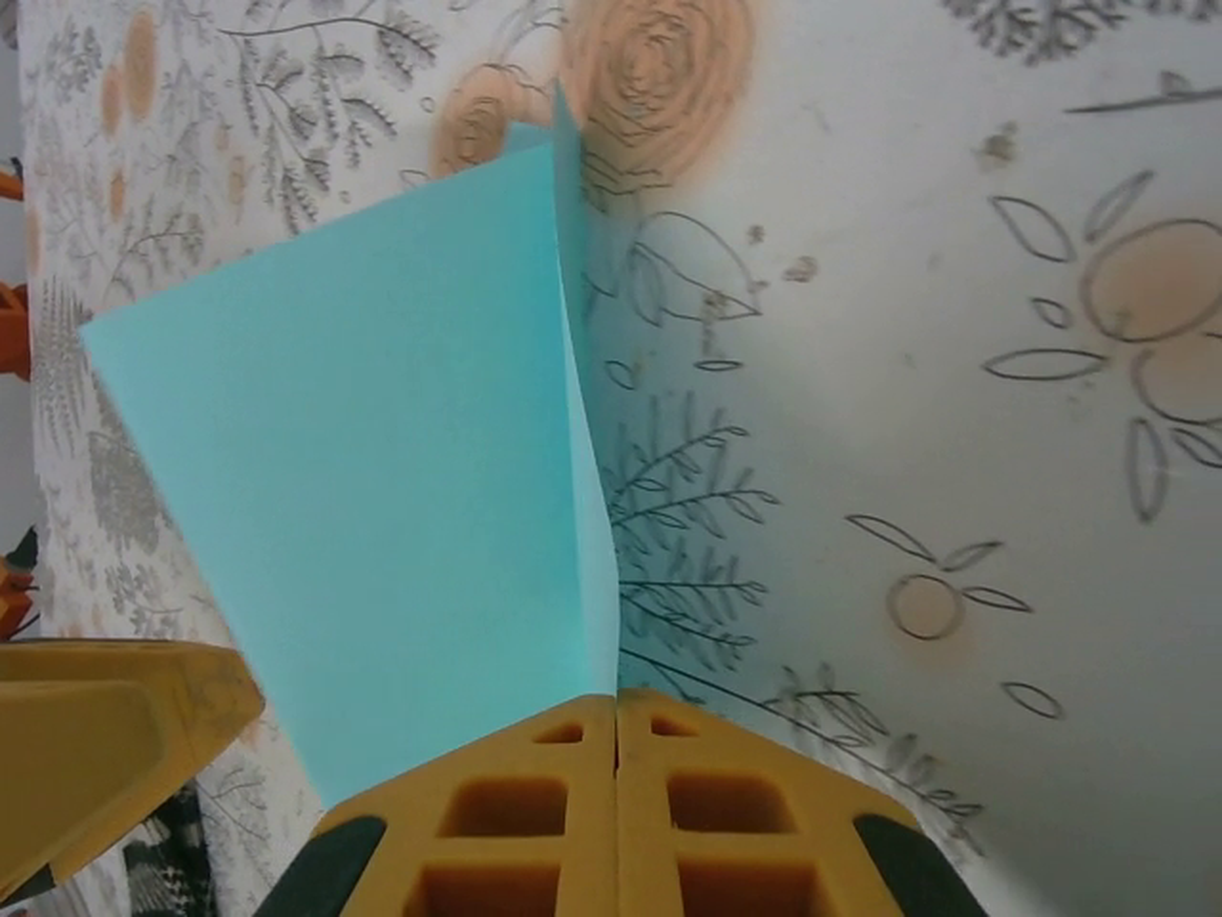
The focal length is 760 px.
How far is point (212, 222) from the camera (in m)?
0.240
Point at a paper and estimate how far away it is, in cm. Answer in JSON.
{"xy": [350, 405], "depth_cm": 10.9}
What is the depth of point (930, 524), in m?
0.089
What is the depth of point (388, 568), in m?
0.113
